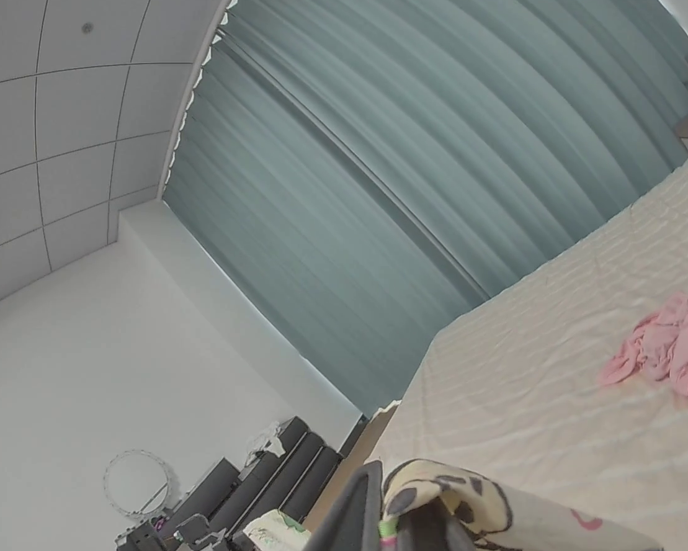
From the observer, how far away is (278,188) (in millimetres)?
2189

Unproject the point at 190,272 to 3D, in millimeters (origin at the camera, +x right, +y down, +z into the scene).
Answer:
(-1358, -36, 2727)

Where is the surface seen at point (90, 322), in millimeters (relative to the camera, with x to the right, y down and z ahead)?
(-2133, 352, 2297)

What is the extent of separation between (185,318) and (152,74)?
1944 mm

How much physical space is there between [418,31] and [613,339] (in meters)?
1.592

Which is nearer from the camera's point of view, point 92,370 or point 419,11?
point 419,11

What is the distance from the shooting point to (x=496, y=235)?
5.170 ft

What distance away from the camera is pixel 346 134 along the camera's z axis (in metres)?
1.785

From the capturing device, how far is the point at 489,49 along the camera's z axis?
1237 mm

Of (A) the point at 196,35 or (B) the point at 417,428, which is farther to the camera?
(A) the point at 196,35

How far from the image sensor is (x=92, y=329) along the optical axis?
2.277 metres

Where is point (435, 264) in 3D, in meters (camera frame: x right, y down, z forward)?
(0.530, -0.066, 1.808)

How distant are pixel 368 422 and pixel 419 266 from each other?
1.649 metres

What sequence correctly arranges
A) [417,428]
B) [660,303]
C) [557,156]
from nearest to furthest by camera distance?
[660,303] → [417,428] → [557,156]

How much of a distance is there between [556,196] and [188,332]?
2878 mm

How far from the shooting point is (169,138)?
250.9 centimetres

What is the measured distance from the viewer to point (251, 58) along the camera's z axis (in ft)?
6.161

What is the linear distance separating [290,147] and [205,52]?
1069 millimetres

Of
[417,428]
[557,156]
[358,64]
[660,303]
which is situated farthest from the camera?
[358,64]

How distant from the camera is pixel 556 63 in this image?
3.637 ft

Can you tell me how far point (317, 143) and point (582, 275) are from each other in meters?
1.592

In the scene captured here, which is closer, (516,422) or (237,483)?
(516,422)

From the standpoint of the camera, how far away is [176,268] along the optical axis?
268.2cm
